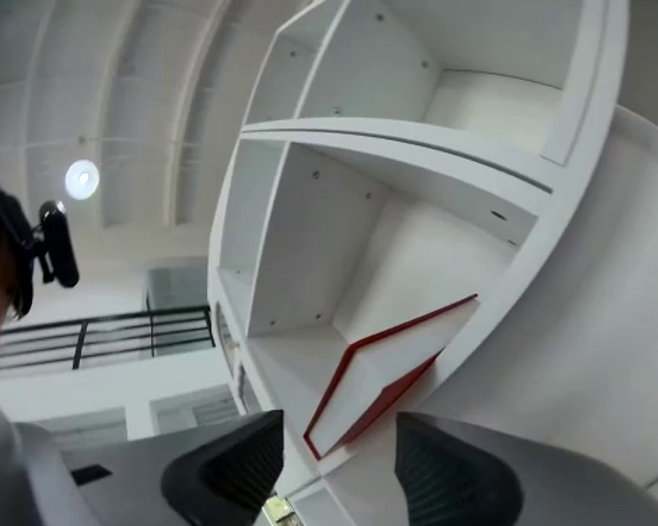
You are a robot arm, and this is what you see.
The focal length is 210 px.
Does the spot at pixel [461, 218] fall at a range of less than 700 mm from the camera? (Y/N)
Y
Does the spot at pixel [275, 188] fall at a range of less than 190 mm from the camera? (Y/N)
N
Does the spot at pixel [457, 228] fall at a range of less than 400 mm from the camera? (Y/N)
Y
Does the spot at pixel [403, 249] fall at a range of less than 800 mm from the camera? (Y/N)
Y
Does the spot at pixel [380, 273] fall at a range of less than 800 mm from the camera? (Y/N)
Y
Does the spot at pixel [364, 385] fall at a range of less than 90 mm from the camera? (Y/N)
N
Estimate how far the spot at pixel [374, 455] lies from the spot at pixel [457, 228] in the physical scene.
413 mm
